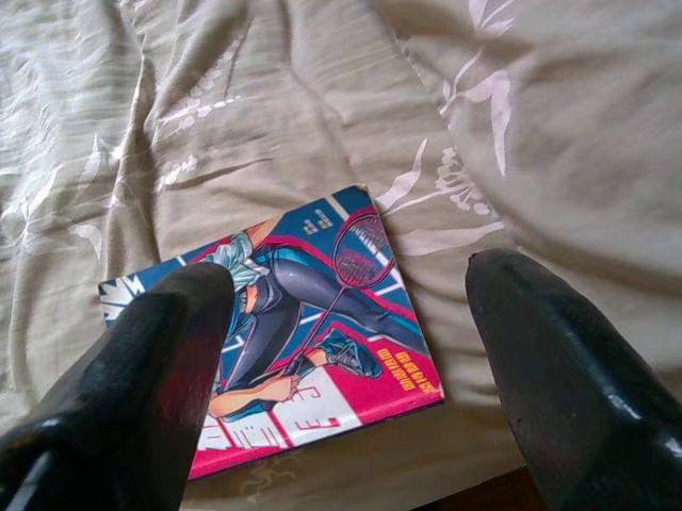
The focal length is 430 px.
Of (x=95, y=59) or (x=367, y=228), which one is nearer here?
(x=367, y=228)

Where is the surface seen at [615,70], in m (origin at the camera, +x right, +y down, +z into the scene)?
(0.129, -0.083, 0.193)

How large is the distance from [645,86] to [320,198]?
19.7cm

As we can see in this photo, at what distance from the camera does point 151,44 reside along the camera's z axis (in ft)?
1.24

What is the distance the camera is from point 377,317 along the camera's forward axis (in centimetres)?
26.8

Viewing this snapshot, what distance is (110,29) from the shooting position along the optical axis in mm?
389

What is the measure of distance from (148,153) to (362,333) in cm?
23.1

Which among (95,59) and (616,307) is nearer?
(616,307)

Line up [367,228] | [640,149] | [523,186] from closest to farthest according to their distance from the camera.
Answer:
[640,149] → [523,186] → [367,228]

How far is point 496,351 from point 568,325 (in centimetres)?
2.7

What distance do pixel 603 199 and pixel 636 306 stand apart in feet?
0.17

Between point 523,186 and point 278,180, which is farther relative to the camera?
point 278,180

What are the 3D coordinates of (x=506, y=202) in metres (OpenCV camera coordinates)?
(0.099, -0.028, 0.244)

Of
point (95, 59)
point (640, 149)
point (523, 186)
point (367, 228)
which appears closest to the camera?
point (640, 149)

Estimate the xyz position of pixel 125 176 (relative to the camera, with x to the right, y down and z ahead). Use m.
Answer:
(-0.171, -0.062, 0.345)

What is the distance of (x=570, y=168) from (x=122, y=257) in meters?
0.31

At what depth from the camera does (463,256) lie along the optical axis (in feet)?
0.90

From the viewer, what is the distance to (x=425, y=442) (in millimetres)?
266

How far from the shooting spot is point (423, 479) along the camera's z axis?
270 millimetres

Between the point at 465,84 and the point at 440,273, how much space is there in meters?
0.12

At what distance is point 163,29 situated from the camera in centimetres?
37.8

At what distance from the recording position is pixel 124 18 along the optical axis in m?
0.39

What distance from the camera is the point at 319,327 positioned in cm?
27.5
